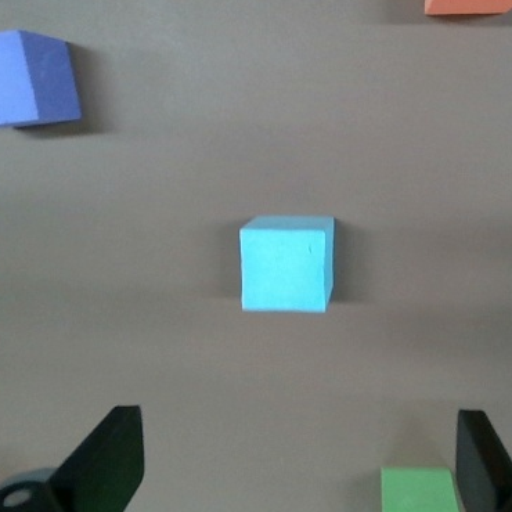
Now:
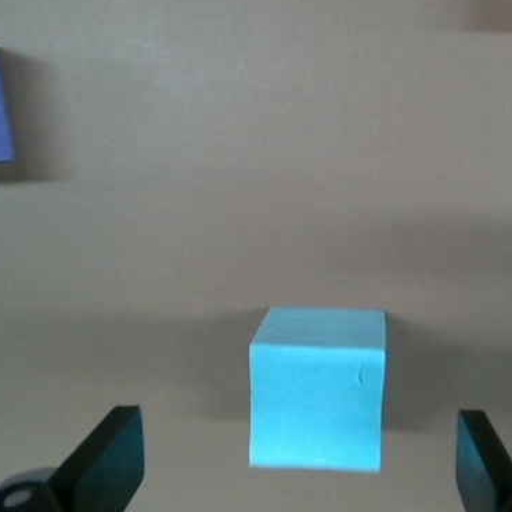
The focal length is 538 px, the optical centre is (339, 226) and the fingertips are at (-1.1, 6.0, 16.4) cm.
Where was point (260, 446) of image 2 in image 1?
[249, 296]
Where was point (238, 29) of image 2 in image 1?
[230, 26]
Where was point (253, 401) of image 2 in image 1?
[243, 266]
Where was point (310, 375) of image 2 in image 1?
[279, 248]
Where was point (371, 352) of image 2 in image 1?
[316, 232]
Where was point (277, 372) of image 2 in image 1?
[258, 246]
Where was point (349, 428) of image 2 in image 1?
[304, 282]
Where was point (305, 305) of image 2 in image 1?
[280, 213]
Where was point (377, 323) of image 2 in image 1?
[326, 222]
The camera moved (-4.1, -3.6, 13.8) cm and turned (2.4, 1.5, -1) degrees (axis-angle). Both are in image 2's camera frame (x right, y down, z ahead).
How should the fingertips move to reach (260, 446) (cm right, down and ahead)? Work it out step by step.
In image 1: (249, 296)
Lens distortion: small
Without the rotation = (249, 296) rotated by (-2.4, -1.5, 1) degrees = (232, 318)
Parallax in y = 318 − 446 = -128 px
Pixels from centre = 318 − 226 = 92 px
Depth = (focal length × move down − pixels from centre × move ahead) / parallax = (538 × (-3.6) − 92 × 13.8) / (-128) = (-1936.8 − 1269.6) / (-128) = -3206.4 / (-128) = 25.1 cm
Right of the camera = (x − centre x) × depth / focal length = (260 − 339) × 25.1 / 538 = -3.7 cm
Down from the camera = (y − centre y) × depth / focal length = (446 − 226) × 25.1 / 538 = 10.3 cm
From the fingertips = (right, down, depth) − fingertips = (-3.7, 10.3, 25.1) − (-1.1, 6.0, 16.4) = (-2.6, 4.3, 8.7) cm
Between the fingers? no
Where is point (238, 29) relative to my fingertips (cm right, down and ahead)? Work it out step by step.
In image 1: (230, 26)
Lens distortion: small, but there's too little parallax to triangulate reliably
Estimated depth ≈ 27.5 cm
Right of the camera = (x − centre x) × depth / focal length = (238 − 339) × 27.5 / 538 = -5.2 cm
Down from the camera = (y − centre y) × depth / focal length = (29 − 226) × 27.5 / 538 = -10.1 cm
From the fingertips = (right, down, depth) − fingertips = (-5.2, -10.1, 27.5) − (-1.1, 6.0, 16.4) = (-4.1, -16.1, 11.1) cm
Between the fingers? no
